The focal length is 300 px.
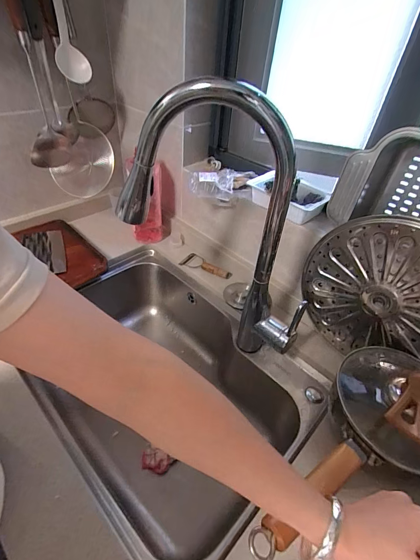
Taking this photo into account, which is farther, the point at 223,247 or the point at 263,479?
the point at 223,247

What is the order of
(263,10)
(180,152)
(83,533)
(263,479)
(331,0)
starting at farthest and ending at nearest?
(180,152) → (263,10) → (331,0) → (83,533) → (263,479)

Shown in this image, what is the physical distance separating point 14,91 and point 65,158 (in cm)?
16.9

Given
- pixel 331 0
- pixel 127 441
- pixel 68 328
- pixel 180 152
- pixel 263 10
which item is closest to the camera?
pixel 68 328

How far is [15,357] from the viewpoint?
0.21 meters

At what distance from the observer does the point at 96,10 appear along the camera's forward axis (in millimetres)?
727

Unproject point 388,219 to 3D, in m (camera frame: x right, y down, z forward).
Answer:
(0.279, -0.095, 0.466)

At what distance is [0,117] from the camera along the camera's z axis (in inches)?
26.17

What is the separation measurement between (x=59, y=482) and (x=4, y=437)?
4.17 inches

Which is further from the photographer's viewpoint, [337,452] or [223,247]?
[223,247]

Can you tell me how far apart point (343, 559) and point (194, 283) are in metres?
0.59

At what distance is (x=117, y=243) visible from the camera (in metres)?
0.81

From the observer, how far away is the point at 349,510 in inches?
10.65

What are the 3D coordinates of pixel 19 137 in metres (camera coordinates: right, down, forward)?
(-0.445, -0.332, 0.699)

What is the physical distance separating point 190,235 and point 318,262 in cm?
38.1

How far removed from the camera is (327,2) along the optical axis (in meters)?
0.45

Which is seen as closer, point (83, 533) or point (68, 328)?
point (68, 328)

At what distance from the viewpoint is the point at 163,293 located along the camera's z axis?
917mm

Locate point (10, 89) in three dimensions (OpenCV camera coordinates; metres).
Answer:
(-0.421, -0.402, 0.630)

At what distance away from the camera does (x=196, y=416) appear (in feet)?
0.82

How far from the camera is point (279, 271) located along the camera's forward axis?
0.66m

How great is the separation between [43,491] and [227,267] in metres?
0.54

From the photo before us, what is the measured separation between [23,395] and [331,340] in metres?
0.57
